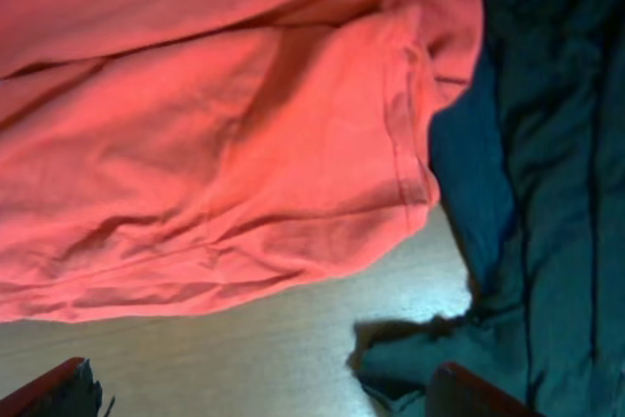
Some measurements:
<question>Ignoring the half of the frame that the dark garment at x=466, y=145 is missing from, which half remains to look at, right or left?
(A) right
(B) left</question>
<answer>(A) right</answer>
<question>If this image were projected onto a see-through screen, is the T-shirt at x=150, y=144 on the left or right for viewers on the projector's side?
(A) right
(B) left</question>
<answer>(B) left</answer>
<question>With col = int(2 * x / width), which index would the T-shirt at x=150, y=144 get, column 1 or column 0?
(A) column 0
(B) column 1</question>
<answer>(A) column 0</answer>
